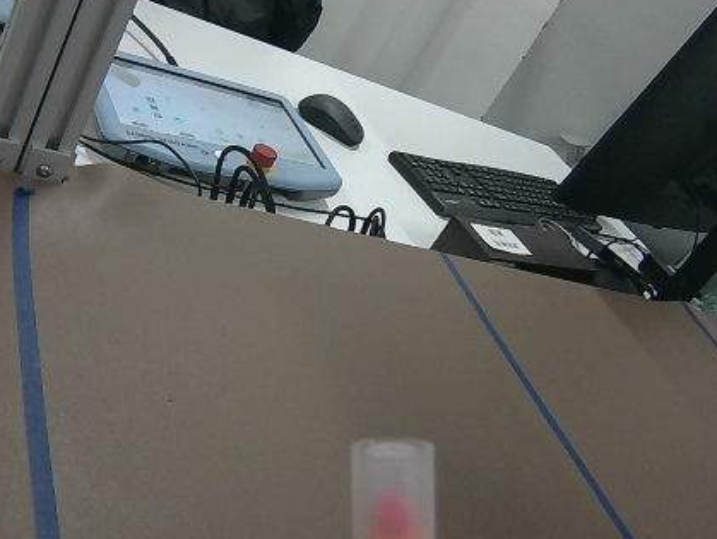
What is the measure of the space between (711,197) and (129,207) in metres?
0.881

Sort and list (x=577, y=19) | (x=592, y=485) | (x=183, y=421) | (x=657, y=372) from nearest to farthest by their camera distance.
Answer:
(x=183, y=421) < (x=592, y=485) < (x=657, y=372) < (x=577, y=19)

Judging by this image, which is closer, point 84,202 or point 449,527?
point 449,527

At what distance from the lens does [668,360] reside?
2.799ft

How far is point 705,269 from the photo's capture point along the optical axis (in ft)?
3.632

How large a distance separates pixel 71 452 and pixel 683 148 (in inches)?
34.30

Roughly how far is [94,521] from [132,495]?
0.079 feet

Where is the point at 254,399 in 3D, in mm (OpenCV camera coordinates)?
(-62, 78, 478)

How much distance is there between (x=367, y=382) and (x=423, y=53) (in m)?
2.183

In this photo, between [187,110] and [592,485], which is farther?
[187,110]

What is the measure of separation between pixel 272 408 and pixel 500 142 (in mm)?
1189

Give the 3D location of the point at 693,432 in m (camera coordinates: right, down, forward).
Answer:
(0.310, 0.150, 0.751)

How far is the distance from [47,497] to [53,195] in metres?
0.232

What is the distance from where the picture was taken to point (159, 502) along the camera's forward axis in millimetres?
388

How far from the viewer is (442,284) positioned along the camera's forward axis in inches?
28.33

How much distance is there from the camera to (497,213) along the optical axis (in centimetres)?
120.1

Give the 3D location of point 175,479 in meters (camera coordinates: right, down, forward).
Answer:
(-0.092, 0.106, 0.404)

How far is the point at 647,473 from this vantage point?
2.130 ft

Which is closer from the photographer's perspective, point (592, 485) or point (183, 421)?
point (183, 421)

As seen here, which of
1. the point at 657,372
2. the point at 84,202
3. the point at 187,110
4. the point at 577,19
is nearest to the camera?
the point at 84,202

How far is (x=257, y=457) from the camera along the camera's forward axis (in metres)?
0.444

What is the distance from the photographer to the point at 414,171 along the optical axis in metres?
1.166

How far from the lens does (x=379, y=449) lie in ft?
0.505
